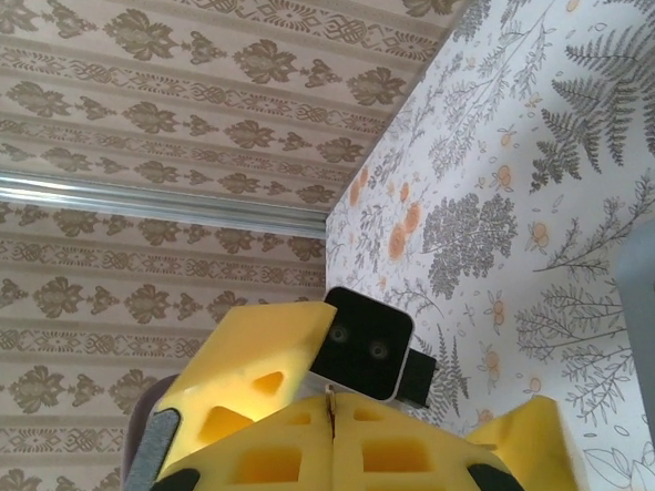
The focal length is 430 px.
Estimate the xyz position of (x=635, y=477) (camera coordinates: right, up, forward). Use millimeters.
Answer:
(141, -106, 195)

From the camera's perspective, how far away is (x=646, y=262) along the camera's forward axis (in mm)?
125

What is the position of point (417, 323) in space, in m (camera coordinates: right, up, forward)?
(0.086, -0.074, 0.413)

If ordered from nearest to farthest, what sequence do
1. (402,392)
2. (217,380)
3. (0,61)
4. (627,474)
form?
(217,380)
(402,392)
(627,474)
(0,61)

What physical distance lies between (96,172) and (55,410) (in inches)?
14.87

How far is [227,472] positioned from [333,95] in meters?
0.536

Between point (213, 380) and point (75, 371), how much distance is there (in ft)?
2.312

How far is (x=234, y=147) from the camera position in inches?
25.87

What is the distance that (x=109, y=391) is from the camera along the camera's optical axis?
2.184 ft

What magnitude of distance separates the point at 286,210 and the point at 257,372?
749 mm

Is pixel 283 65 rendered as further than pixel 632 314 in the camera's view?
Yes

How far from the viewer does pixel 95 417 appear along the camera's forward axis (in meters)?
0.649

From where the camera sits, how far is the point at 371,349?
183 mm

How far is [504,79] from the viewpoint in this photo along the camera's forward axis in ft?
1.058

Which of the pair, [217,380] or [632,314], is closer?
[217,380]

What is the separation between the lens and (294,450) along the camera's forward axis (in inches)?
2.75

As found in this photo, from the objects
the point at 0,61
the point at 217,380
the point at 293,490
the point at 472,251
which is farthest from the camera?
the point at 0,61

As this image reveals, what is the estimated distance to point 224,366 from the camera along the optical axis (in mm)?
88

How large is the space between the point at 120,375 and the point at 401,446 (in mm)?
717

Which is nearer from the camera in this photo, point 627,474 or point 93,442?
point 627,474

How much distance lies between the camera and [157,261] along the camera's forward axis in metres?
0.758

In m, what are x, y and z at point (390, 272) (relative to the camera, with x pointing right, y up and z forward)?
(0.070, -0.030, 0.483)

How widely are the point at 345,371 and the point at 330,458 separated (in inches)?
4.48
